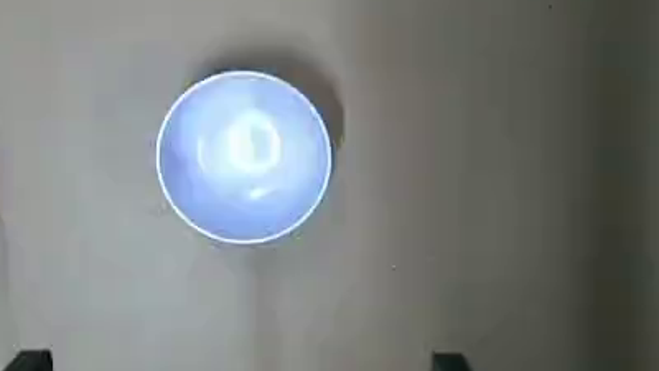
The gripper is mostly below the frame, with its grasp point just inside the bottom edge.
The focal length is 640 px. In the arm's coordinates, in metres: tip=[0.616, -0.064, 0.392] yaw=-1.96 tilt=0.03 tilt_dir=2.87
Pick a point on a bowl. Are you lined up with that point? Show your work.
Bowl: pixel (241, 145)
Going straight down, the gripper lands at: (275, 143)
Gap right in the picture ≈ -0.028 m
Gap up in the picture ≈ -0.002 m
Picture right, in the arm's axes = (cos(yaw), sin(yaw)) = (cos(-1.96), sin(-1.96)) = (-0.379, -0.925)
Picture up, in the arm's axes = (-sin(yaw), cos(yaw)) = (0.925, -0.379)
Move = gap right × picture right + gap up × picture up = -0.028 × (-0.379, -0.925) + (-0.002) × (0.925, -0.379) = (0.009, 0.027) m
Target = tip + move = (0.616, -0.064) + (0.009, 0.027) = (0.625, -0.037) m
Length of the move = √(0.009² + 0.027²) = 0.028 m
Lined up (within 0.02 m)? 0.028 ≥ 0.02, so no
